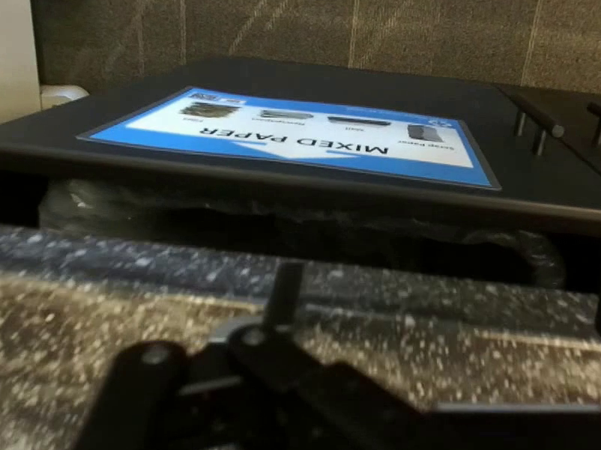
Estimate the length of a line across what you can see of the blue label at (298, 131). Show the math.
Real size ≈ 28.5 cm
Endpoints: (136, 113), (479, 153)
Size in the image = sqrt((479 - 136)^2 + (153 - 113)^2) = 345 px
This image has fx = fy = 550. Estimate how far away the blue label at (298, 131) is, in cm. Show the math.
Depth = focal length * real size / size in the image = 550 * 28.5 / 345 = 45.4 cm
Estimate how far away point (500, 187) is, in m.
0.369
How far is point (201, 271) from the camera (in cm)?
19.8
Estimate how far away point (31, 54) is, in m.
0.954
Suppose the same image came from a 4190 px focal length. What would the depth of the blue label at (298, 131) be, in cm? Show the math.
Depth = focal length * real size / size in the image = 4190 * 28.5 / 345 = 346.1 cm
